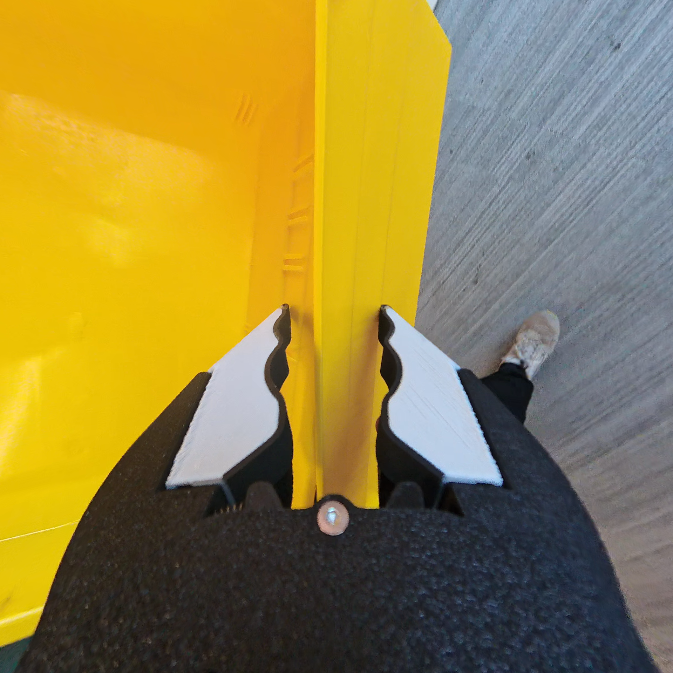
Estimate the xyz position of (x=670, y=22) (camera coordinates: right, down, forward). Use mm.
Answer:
(853, -801, 721)

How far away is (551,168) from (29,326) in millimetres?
1238

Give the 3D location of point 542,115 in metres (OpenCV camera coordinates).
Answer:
(0.661, -0.712, 0.908)

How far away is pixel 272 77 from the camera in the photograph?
0.563 feet

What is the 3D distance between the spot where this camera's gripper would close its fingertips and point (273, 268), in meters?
0.064

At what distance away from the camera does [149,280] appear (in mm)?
186

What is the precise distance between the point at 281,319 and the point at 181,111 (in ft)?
0.542

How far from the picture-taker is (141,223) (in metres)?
0.181

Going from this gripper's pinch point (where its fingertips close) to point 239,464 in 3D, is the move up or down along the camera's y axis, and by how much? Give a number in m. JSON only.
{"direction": "down", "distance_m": 0.044}

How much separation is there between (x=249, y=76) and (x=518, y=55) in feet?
4.280

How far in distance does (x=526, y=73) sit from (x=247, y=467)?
4.658ft

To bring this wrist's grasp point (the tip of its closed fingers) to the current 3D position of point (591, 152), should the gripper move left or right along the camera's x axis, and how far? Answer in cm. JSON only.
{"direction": "right", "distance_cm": 74.5}

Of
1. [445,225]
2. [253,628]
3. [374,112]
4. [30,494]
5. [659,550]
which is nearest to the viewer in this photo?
[253,628]

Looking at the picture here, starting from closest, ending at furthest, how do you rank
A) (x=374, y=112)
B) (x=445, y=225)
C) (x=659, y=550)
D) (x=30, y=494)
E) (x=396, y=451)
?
(x=396, y=451)
(x=374, y=112)
(x=30, y=494)
(x=659, y=550)
(x=445, y=225)

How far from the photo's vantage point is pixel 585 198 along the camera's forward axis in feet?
2.734

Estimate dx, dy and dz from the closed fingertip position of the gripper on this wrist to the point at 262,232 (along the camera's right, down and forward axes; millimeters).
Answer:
(-53, -60, 50)

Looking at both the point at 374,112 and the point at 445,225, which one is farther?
the point at 445,225

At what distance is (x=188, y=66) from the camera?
165 millimetres

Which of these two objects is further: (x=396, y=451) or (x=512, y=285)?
(x=512, y=285)

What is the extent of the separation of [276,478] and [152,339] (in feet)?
0.535

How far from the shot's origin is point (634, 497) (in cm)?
74.7

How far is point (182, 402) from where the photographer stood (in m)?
0.080

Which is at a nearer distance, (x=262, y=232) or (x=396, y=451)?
(x=396, y=451)

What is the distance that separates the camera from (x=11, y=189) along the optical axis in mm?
152

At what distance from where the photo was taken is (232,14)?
0.483ft

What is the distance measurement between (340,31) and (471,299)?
1.066 m

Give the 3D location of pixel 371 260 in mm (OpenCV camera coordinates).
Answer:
(17, -39, 143)
